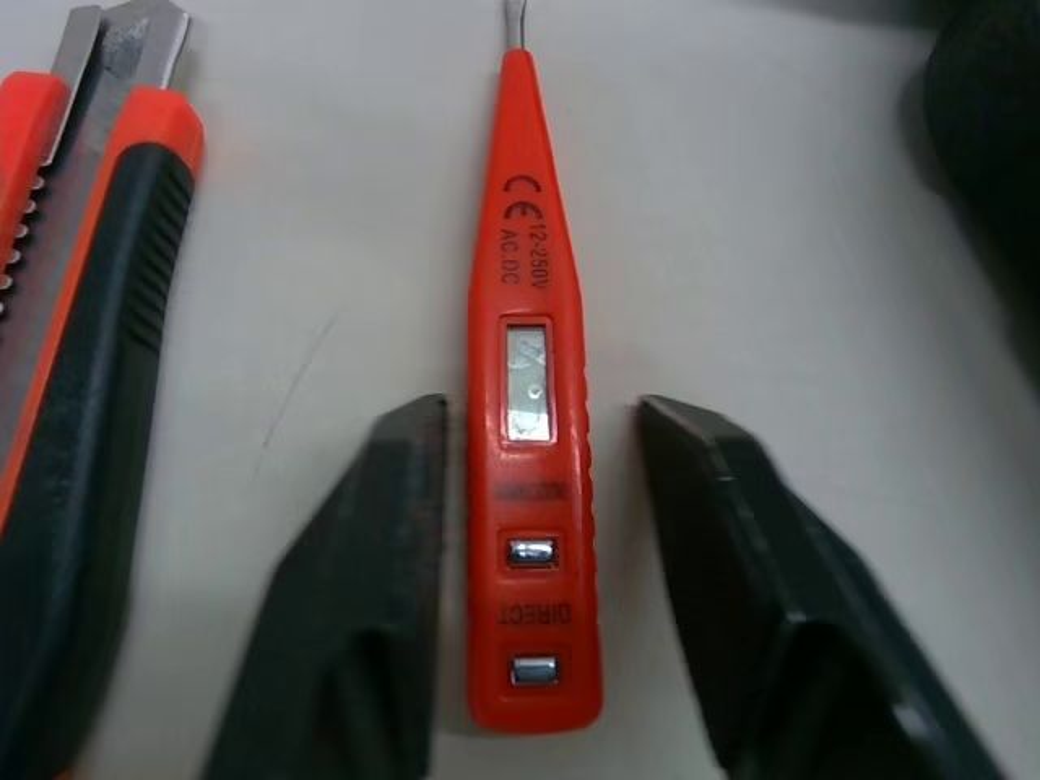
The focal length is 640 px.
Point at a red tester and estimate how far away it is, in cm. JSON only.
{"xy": [528, 244], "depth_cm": 10.2}
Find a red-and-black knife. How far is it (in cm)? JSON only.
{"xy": [98, 325], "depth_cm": 8.9}
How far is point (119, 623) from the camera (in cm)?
8.9
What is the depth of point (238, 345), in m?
0.10
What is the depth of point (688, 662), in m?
0.08
